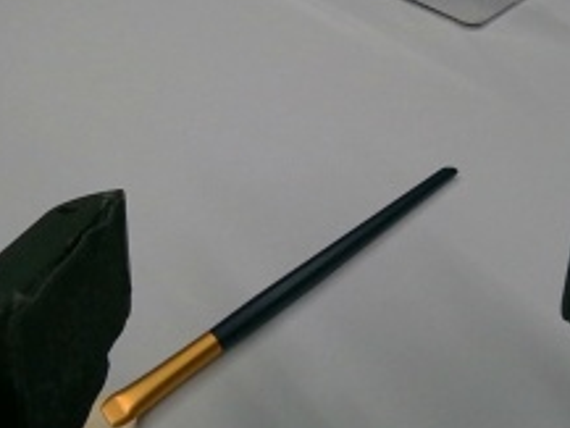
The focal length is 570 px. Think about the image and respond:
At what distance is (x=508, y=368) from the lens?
16.4 centimetres

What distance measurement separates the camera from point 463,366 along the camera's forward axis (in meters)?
0.17

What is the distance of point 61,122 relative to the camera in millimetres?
243

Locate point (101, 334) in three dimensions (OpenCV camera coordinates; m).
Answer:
(-0.027, 0.017, 0.084)

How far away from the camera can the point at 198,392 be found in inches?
6.45

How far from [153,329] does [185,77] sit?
0.421 feet

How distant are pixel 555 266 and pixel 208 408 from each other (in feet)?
0.39

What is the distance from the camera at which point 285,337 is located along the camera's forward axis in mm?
174

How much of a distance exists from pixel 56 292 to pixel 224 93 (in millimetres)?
191

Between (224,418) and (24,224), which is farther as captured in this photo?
(24,224)

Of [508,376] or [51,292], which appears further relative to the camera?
[508,376]

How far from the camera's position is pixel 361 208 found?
20.4cm

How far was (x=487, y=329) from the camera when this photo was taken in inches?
6.79

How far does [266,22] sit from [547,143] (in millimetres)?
148

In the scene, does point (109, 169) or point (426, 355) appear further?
point (109, 169)

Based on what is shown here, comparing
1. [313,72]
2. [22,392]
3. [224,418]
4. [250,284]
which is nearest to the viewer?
[22,392]

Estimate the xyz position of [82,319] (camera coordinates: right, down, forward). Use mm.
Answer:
(-27, 14, 78)

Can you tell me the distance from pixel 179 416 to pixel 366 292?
67 mm

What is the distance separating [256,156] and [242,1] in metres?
0.12

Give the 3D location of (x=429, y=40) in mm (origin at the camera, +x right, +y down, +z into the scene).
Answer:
(70, -84, 271)

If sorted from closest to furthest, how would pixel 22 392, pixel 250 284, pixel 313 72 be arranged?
1. pixel 22 392
2. pixel 250 284
3. pixel 313 72

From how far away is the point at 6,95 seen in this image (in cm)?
25.6

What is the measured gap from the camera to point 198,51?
0.27 meters
